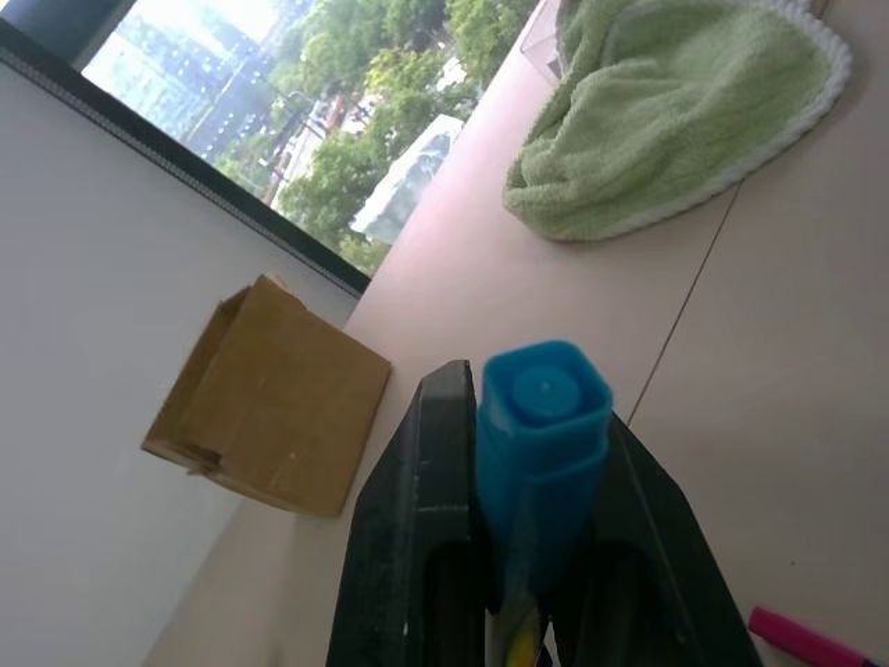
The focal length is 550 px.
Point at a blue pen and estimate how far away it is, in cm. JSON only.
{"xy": [541, 431], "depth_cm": 5.7}
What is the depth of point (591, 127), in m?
0.318
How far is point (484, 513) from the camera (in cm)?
6.2
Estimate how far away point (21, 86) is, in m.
0.713
